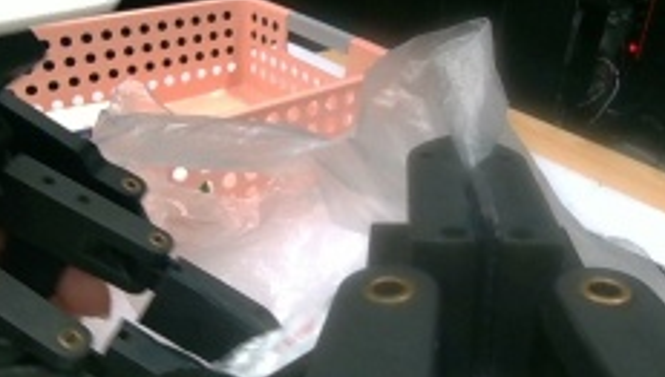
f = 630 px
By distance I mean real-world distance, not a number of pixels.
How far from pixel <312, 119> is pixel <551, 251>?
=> About 0.324 meters
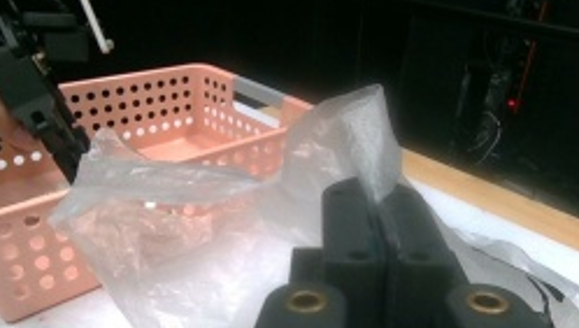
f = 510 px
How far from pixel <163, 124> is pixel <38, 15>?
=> About 0.204 meters
